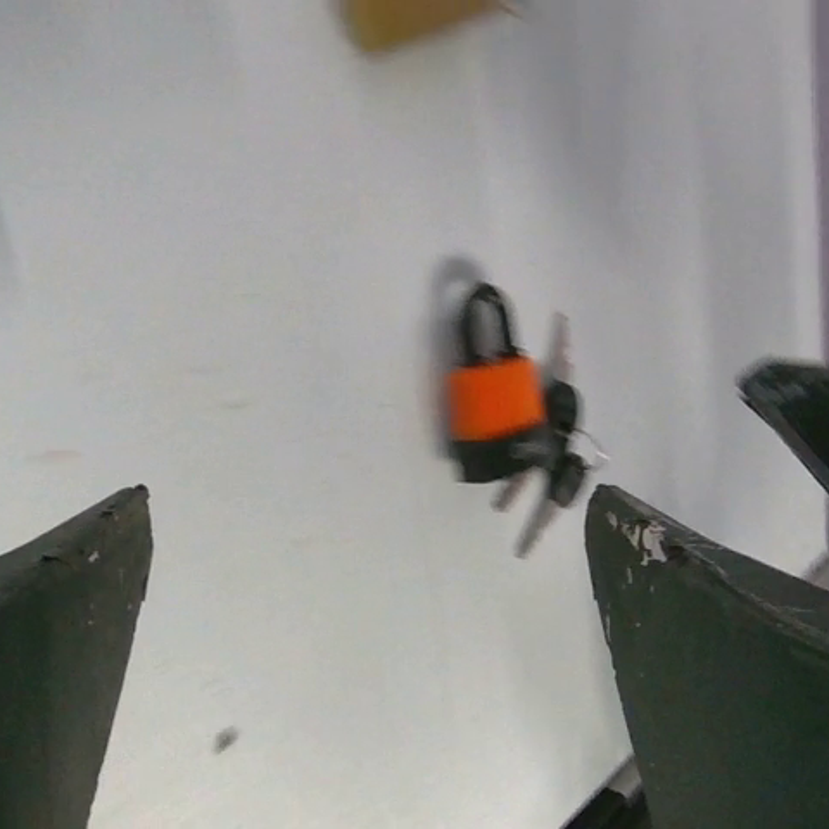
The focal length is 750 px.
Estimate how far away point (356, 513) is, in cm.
25.4
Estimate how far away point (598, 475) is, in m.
0.355
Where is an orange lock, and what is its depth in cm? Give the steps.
Pixel: (496, 389)
Endpoints: (481, 283), (505, 477)
Apparent size = sqrt((505 - 481)**2 + (477 - 283)**2) = 195 px
Actual size ~ 7.3 cm
Distance from the camera = focal length * actual size / apparent size = 750 * 7.3 / 195 = 28.1 cm
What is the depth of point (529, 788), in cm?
33.2
